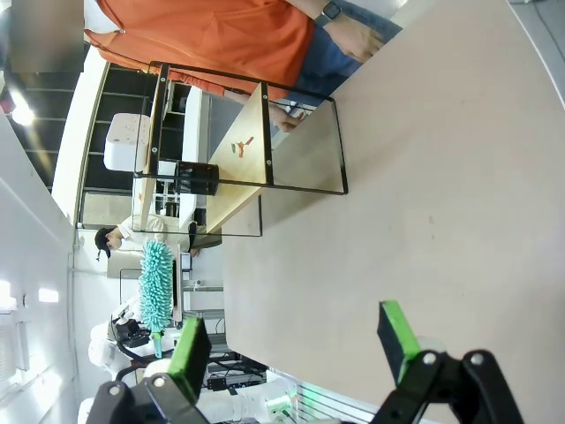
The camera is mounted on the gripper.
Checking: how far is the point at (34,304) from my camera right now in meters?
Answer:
2.9 m
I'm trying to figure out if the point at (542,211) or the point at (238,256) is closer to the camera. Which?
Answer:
the point at (542,211)
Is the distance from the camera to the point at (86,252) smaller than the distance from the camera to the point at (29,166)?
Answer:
no
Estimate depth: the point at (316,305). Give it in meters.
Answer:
0.6 m
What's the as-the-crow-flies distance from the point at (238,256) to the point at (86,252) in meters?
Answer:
5.2 m
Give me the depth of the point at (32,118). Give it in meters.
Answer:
4.5 m
